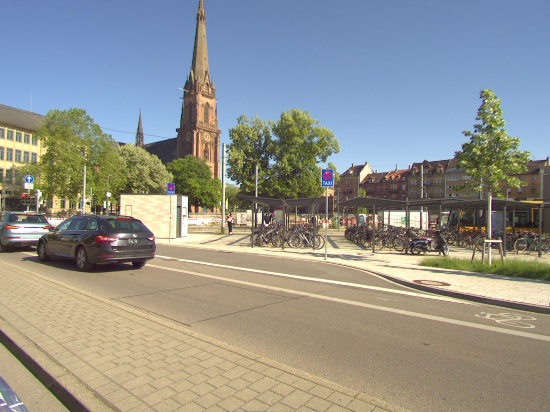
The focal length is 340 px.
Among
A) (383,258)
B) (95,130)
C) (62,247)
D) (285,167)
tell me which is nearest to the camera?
(62,247)

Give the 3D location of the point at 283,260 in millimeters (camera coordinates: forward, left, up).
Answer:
(12209, -288, -1884)

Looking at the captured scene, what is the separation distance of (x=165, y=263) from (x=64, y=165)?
5791 cm

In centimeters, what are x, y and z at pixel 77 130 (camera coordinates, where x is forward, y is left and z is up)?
(6068, 3592, 1323)

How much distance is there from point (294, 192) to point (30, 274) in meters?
51.0

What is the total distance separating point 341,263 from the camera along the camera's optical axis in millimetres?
11340

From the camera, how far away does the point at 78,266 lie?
856 centimetres

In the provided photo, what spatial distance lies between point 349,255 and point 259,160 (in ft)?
161

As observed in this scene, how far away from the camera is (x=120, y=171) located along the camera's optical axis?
6572 centimetres

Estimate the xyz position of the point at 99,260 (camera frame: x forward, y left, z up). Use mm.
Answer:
(8302, 4336, -1299)

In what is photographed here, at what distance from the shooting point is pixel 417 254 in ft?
51.3

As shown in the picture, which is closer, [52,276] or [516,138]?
[52,276]

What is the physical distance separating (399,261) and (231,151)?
169 ft

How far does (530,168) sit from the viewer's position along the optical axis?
11.1 metres

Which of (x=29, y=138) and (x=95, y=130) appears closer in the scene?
(x=95, y=130)

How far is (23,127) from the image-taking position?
70.3 m

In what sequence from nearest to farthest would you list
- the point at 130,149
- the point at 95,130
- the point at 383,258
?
1. the point at 383,258
2. the point at 95,130
3. the point at 130,149

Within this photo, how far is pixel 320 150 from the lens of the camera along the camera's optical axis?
2315 inches

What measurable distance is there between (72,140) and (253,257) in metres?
60.1

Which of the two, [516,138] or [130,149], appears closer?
[516,138]

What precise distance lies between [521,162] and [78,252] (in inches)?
558

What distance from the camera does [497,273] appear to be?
10.5m

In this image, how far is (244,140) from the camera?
68659 millimetres
